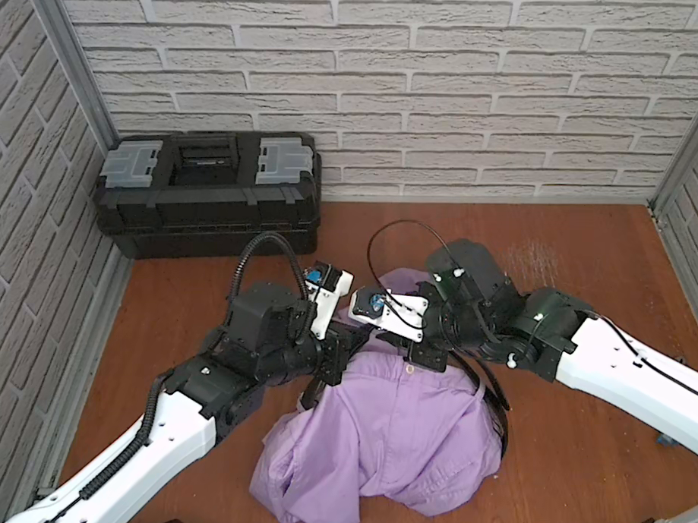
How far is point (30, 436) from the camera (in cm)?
91.0
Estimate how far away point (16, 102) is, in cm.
85.0
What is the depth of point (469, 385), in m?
0.79
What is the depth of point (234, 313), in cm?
58.7
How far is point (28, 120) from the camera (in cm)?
88.0
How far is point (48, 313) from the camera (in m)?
0.95
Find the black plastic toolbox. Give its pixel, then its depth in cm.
(159, 195), 99.5 cm
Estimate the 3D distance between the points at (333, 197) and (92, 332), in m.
0.57
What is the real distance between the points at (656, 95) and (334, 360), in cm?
84.2
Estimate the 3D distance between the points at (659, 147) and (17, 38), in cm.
120.7
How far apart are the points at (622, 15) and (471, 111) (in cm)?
30.6
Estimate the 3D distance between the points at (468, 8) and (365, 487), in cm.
78.4
